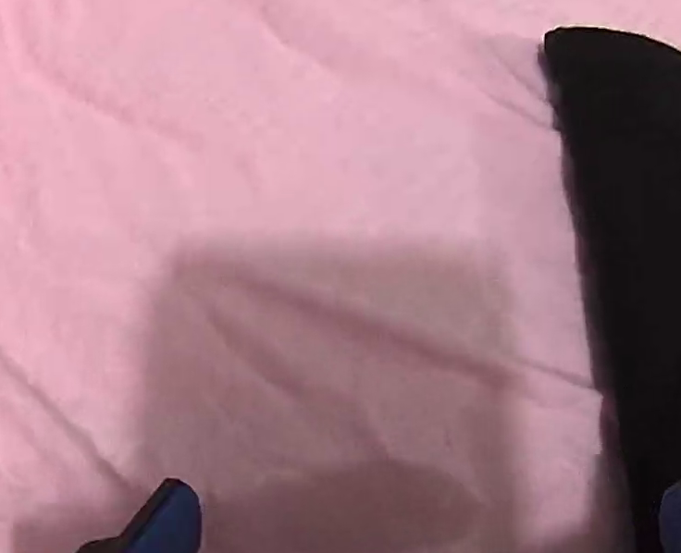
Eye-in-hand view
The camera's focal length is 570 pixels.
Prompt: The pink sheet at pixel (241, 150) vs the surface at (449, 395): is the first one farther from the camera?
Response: yes

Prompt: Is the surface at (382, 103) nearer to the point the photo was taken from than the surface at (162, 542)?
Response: no

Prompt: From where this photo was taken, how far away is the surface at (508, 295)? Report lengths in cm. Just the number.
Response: 15.4

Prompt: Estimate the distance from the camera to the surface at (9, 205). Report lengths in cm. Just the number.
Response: 15.9

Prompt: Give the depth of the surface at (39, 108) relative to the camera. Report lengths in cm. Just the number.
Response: 17.7

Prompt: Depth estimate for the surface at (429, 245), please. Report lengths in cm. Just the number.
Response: 15.9

